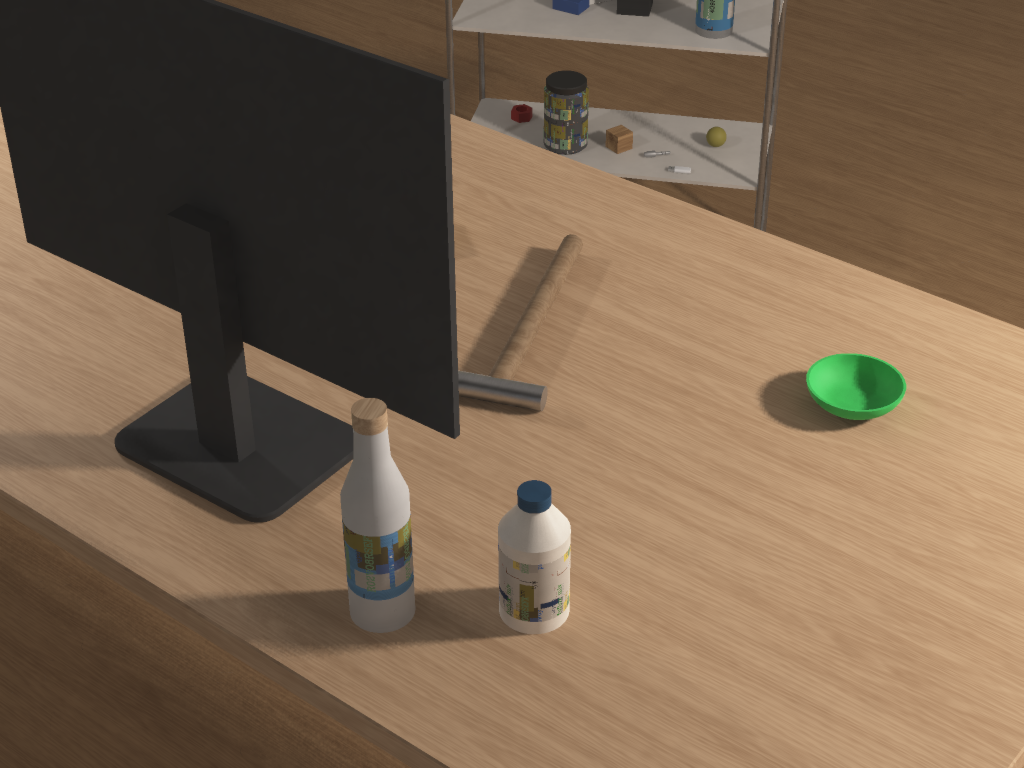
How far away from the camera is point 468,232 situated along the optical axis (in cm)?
214.5

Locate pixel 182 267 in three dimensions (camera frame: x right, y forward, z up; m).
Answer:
(-0.311, 1.666, 0.110)

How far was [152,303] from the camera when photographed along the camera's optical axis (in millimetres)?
2024

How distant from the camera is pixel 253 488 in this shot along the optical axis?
1.740 meters

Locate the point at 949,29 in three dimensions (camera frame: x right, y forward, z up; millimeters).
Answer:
(1124, 4532, 911)

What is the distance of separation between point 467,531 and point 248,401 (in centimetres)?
25.6

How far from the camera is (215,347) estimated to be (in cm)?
169.8

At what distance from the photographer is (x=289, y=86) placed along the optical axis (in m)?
1.488

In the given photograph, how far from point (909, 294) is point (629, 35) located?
1334 mm

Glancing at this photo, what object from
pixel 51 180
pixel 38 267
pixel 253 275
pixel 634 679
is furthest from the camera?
pixel 38 267

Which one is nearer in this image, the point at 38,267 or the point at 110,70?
the point at 110,70

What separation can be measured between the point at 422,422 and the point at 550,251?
0.556 meters

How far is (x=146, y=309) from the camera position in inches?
79.29

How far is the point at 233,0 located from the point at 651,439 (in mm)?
3208

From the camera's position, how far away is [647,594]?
1629mm

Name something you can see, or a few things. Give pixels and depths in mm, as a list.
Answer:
- bottle (376, 527): 1516 mm

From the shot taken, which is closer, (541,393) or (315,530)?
(315,530)

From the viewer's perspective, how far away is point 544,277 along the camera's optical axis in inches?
79.51
